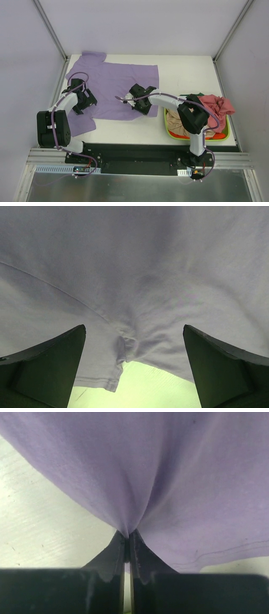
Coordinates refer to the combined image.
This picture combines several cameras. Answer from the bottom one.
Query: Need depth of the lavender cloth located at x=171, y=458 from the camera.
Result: 5.4 in
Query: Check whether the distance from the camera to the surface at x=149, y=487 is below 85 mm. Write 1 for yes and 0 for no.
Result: 0
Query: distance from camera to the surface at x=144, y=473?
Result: 5.6 in
